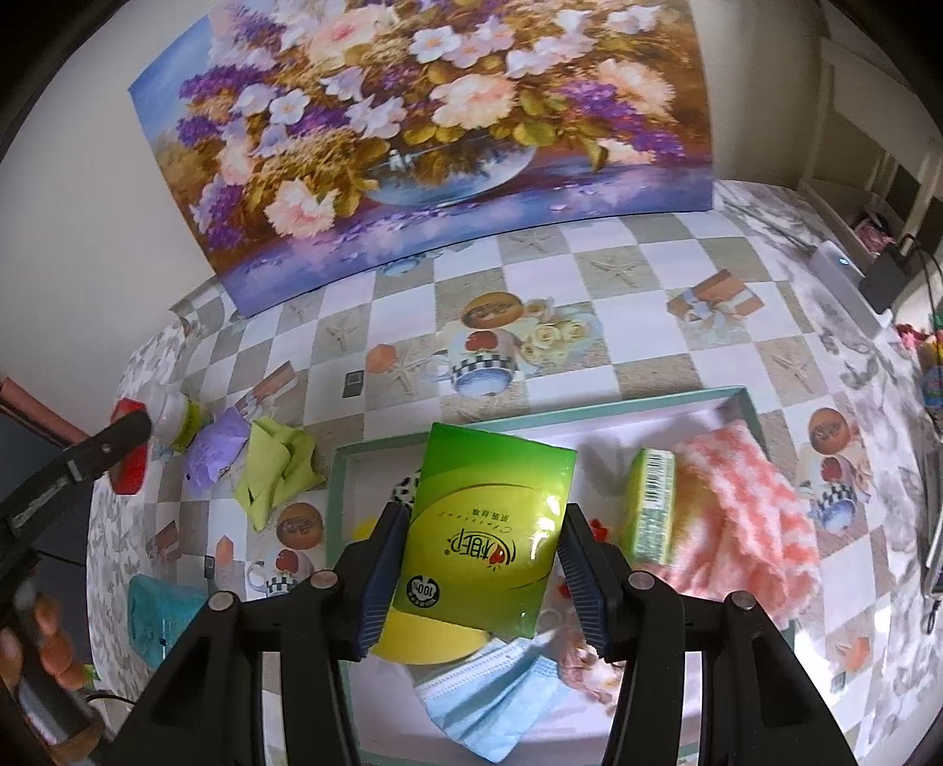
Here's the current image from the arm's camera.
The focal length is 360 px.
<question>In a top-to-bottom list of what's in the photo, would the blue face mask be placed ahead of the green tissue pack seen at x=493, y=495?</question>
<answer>No</answer>
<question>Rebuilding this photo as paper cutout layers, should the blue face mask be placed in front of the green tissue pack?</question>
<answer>No</answer>
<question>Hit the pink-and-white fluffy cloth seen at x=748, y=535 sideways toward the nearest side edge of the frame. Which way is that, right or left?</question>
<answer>Right</answer>
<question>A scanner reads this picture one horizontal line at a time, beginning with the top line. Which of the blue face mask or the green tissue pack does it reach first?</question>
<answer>The green tissue pack</answer>
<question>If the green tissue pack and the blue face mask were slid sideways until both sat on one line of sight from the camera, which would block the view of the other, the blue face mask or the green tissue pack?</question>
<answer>The green tissue pack</answer>
